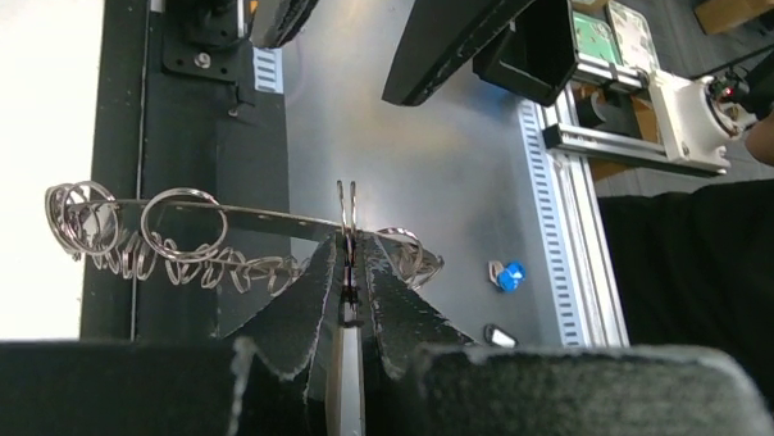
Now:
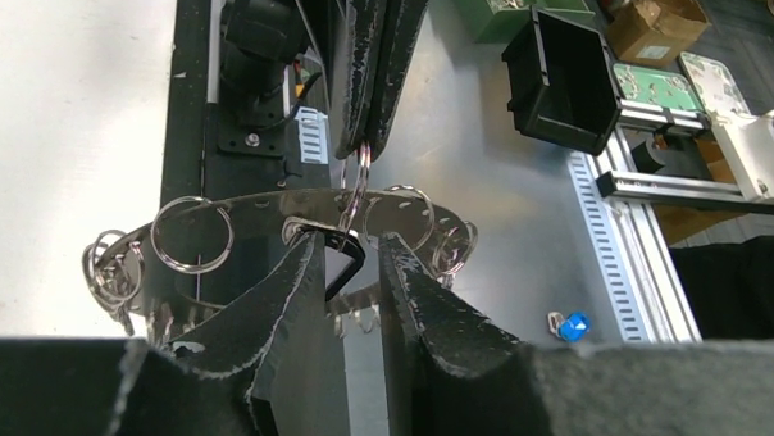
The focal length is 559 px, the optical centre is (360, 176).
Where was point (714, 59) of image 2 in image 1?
[636, 11]
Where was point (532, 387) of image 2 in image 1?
on the gripper
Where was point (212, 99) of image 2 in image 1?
[156, 7]
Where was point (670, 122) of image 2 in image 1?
[614, 78]
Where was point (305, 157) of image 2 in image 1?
[259, 83]
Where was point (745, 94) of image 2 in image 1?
[657, 48]
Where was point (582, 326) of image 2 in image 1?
[518, 275]
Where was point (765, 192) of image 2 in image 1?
[686, 155]
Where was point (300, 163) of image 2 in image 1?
[253, 91]
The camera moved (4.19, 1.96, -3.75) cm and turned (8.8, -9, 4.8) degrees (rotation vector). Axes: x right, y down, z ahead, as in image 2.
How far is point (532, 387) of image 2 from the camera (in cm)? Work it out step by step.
Match in image 1: it moves with the camera, so can't triangulate
Estimated depth ≈ 3.2 cm
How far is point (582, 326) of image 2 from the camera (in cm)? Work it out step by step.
Match in image 1: (518, 275)
Lens distortion: small
With the camera's turn undone = (518, 275) rotated by (-8.8, 9, -4.8) degrees = (639, 357)
Parallax in x = 639 - 582 = 57 px
Pixels from centre = 639 - 360 = 279 px
Depth = (focal length * move right - pixels from centre * move ahead) / parallax = (559 * 4.19 - 279 * (-3.75)) / 57 = (2342.21 - (-1046.25)) / 57 = 3388.46 / 57 = 59.4 cm
